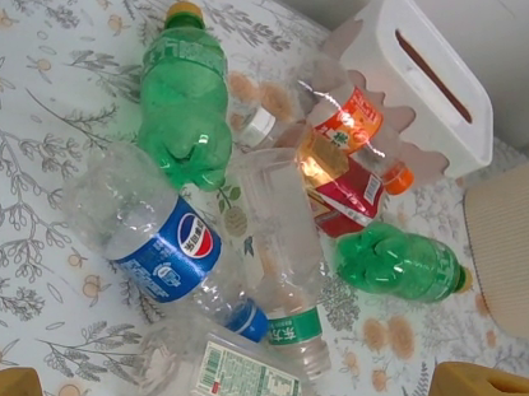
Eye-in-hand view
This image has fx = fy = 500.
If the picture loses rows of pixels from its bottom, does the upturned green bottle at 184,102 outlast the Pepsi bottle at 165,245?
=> Yes
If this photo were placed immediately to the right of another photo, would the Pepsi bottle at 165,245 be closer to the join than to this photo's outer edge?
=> Yes
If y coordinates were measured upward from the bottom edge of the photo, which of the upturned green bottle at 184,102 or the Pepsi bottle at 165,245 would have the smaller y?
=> The Pepsi bottle
